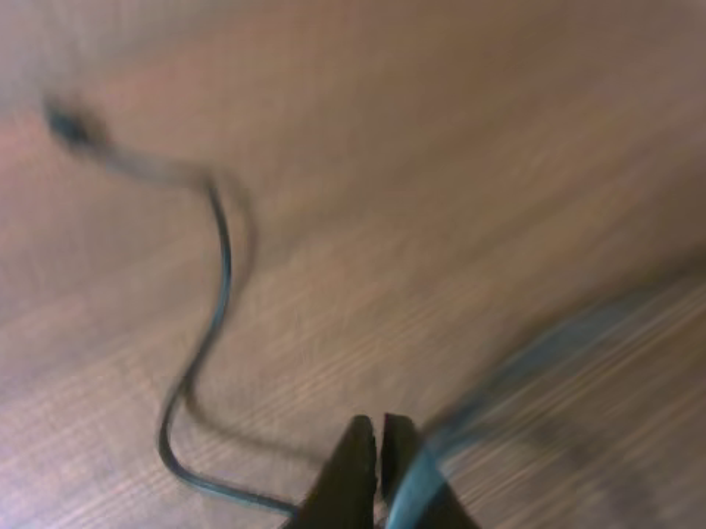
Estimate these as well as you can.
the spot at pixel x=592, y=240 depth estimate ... 19 cm
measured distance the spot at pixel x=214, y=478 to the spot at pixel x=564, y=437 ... 12 cm
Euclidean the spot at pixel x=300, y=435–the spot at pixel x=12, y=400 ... 11 cm
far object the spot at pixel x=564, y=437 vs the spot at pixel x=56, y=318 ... the spot at pixel x=56, y=318
